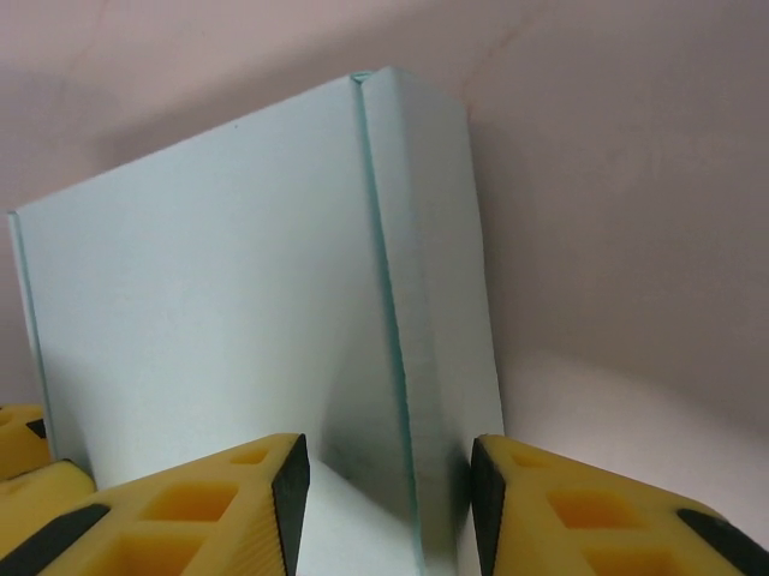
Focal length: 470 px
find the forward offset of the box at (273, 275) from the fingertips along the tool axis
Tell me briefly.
I'd say 25 millimetres.
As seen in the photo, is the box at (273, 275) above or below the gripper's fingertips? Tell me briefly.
The box at (273, 275) appears above the gripper's fingertips in the photo.
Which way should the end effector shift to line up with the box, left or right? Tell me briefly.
Left!
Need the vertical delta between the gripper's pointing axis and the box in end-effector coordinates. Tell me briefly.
You need 28 millimetres up.
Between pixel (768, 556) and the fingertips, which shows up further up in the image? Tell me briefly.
In the image, the fingertips appear further up.
